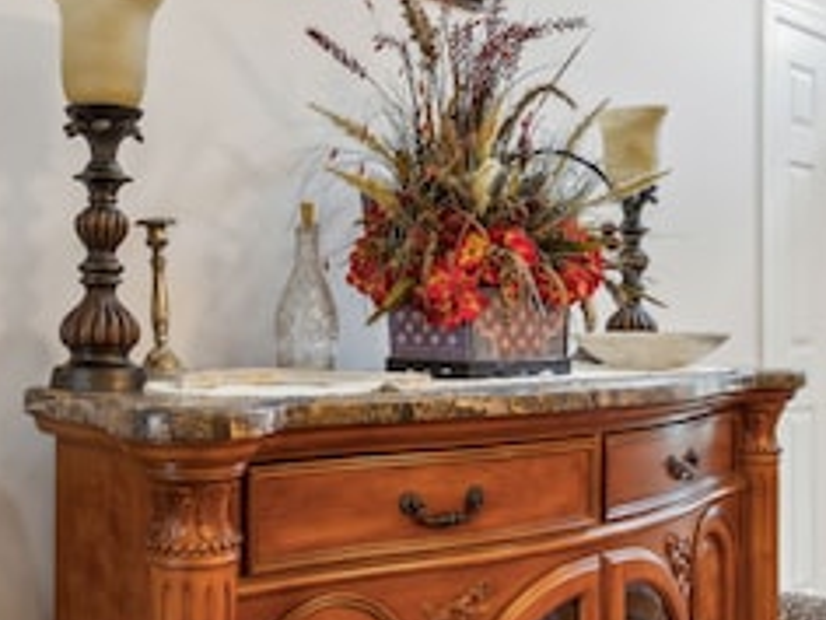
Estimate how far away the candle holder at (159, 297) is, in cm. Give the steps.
Opposite edges: (157, 216), (164, 378)
Physical size ≈ 25.5 cm
Apparent size = √((164 − 157)² + (378 − 216)²) = 162 px
Focal length ≈ 1070 px
Distance from the camera = focal length × physical size ÷ apparent size = 1070 × 25.5 ÷ 162 = 168.4 cm
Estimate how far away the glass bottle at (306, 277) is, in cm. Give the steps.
Opposite edges: (306, 200), (306, 370)
Physical size ≈ 29.9 cm
Apparent size = 370 − 200 = 170 px
Distance from the camera = focal length × physical size ÷ apparent size = 1070 × 29.9 ÷ 170 = 188.2 cm
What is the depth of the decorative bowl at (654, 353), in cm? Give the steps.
Opposite edges: (578, 348), (721, 348)
Physical size ≈ 28.7 cm
Apparent size = 721 − 578 = 143 px
Distance from the camera = focal length × physical size ÷ apparent size = 1070 × 28.7 ÷ 143 = 214.7 cm
